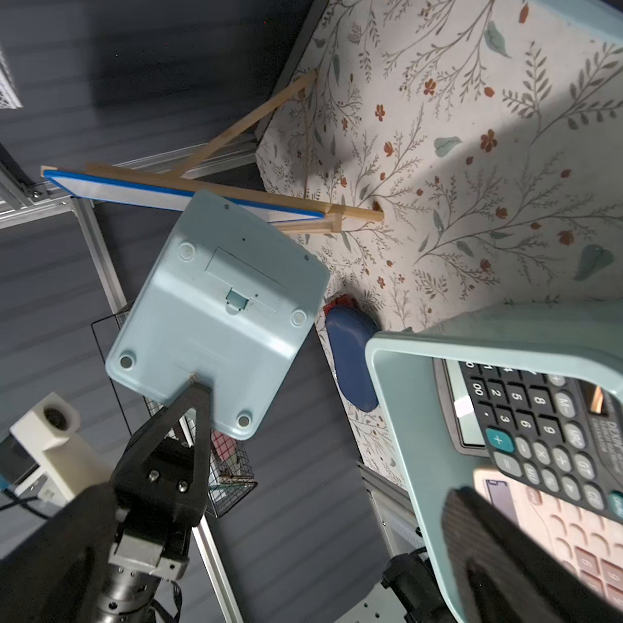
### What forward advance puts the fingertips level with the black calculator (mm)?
About 124 mm.

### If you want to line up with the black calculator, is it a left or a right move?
Right.

